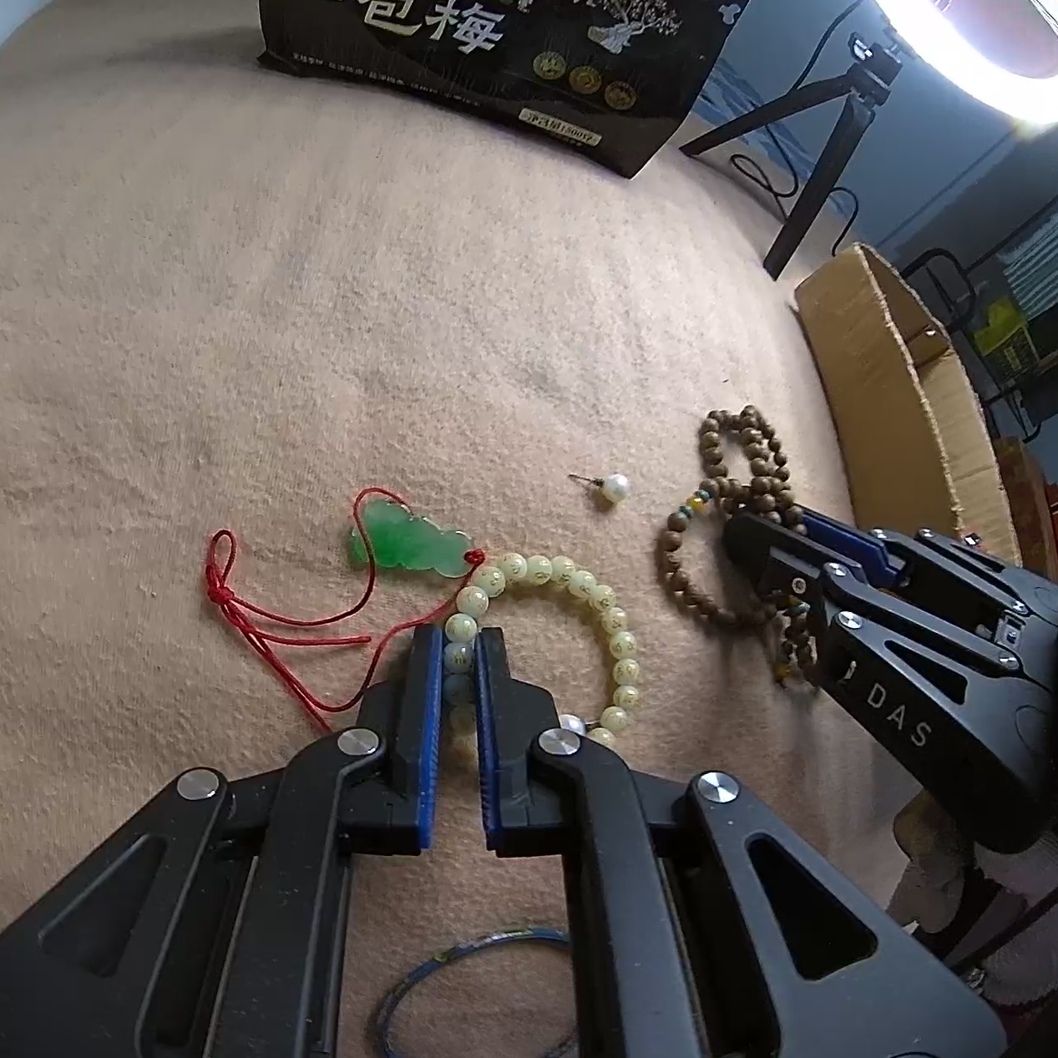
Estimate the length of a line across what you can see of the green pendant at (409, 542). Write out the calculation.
Real size ≈ 3.0 cm
Edge pixels: (353, 528), (465, 557)
Size in the image = √((465 − 353)² + (557 − 528)²) = 116 px
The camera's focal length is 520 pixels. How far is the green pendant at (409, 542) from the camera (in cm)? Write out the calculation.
Distance = focal length × real size / size in the image = 520 × 3.0 / 116 = 13.4 cm
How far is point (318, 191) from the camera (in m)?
0.16
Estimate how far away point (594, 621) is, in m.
0.14
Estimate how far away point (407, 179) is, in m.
0.18
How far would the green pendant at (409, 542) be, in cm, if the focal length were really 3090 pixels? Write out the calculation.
Distance = focal length × real size / size in the image = 3090 × 3.0 / 116 = 79.9 cm
